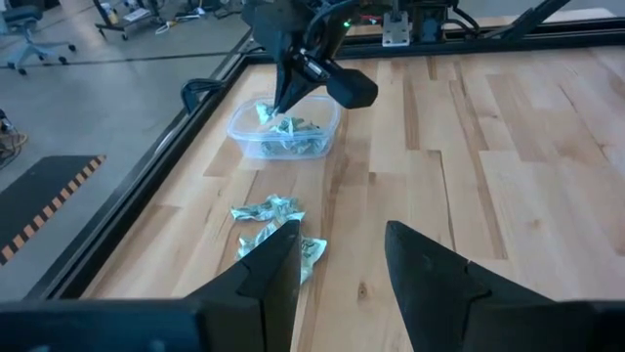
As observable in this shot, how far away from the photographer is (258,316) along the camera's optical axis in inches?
2.17

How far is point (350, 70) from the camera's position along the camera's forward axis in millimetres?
342

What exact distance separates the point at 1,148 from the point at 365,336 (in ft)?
9.754

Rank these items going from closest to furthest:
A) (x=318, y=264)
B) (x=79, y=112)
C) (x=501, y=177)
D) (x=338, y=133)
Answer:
(x=318, y=264) < (x=501, y=177) < (x=338, y=133) < (x=79, y=112)

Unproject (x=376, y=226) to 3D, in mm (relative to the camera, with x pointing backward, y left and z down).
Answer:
(-326, -63, 49)

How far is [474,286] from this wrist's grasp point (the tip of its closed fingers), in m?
0.051

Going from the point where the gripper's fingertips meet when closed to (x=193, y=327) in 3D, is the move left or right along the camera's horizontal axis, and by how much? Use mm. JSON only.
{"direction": "left", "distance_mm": 24}

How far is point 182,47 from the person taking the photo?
3.237 meters

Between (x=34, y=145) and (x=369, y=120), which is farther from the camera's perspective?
(x=34, y=145)

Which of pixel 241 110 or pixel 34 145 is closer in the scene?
pixel 241 110

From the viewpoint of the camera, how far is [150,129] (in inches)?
86.43

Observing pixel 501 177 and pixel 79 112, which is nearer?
pixel 501 177

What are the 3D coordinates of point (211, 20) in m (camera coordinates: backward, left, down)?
(-3.766, 1.246, -1.901)

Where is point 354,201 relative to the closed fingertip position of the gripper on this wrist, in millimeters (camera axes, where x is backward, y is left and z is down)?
(-243, -34, 7)

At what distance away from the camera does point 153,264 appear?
328 mm

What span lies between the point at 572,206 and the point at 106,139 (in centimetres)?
252.9

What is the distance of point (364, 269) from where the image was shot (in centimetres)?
29.3

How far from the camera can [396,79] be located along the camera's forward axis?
0.535 metres

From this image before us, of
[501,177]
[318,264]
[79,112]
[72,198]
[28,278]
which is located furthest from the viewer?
[79,112]

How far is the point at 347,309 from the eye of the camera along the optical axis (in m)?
0.268

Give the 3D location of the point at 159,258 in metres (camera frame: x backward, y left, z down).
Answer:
(-0.332, 0.164, 0.084)

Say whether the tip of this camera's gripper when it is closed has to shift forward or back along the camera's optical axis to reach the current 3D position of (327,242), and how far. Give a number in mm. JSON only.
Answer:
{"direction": "forward", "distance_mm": 210}

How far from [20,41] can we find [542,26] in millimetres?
4649

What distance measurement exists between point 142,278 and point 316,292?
18.0 centimetres

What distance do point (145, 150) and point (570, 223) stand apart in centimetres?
220.5

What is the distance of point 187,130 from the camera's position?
47.9cm

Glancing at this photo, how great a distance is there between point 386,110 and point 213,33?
3.518 meters
